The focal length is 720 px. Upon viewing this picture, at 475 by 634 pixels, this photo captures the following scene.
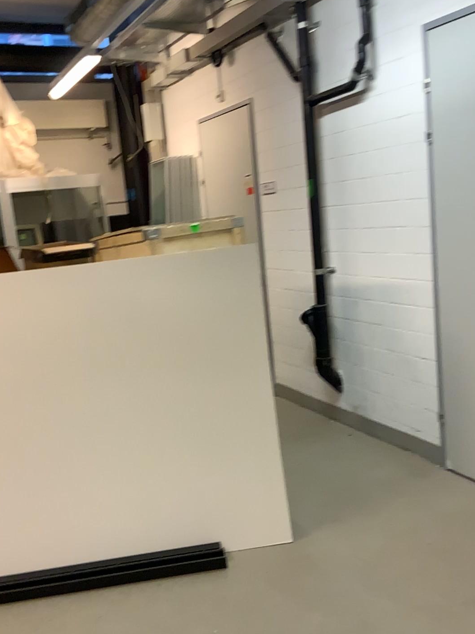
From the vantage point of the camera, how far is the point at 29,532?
10.5ft

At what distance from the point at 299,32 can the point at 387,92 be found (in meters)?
0.97

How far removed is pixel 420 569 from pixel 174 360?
54.3 inches

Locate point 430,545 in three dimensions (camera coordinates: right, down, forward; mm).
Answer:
(847, 1002, 3169)

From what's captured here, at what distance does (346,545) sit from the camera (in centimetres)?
323

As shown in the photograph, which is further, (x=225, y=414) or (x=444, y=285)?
(x=444, y=285)

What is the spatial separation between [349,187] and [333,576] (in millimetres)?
2437

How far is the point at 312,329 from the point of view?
479cm

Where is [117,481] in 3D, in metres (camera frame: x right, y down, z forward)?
(-0.55, 0.76, 3.27)

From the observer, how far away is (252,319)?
130 inches

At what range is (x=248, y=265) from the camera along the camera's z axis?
3294 mm

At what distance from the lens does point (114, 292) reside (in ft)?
10.6

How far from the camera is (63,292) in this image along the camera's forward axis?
321cm

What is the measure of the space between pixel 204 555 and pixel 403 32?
2.88m

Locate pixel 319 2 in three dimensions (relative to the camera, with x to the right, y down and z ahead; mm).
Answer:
(506, -1948, 4507)

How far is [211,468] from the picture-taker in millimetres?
3316

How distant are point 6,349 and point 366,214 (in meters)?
2.29

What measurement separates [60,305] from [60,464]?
0.73m

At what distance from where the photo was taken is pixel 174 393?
3296 millimetres

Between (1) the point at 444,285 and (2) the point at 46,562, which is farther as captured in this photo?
(1) the point at 444,285
